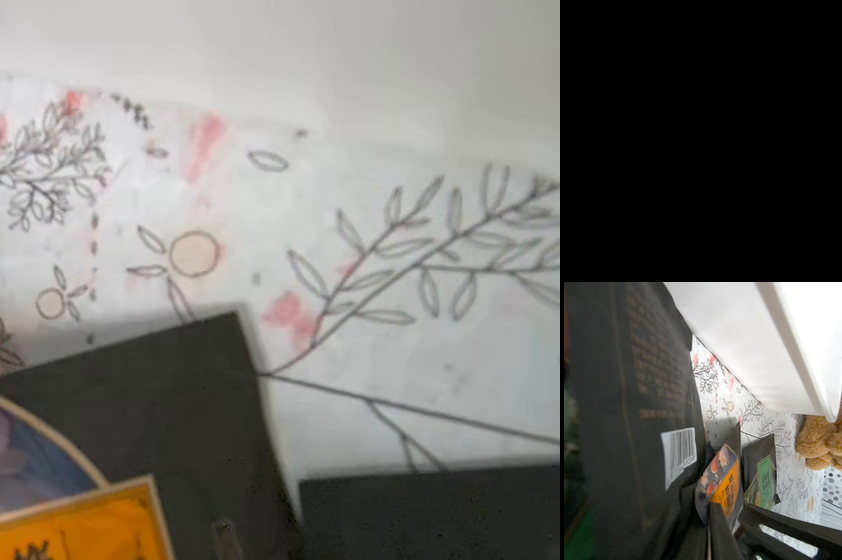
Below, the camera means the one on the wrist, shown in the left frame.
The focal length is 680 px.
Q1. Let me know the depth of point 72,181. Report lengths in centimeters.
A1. 13.2 cm.

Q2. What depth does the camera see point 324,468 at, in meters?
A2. 0.116 m.

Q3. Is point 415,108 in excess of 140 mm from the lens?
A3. No.

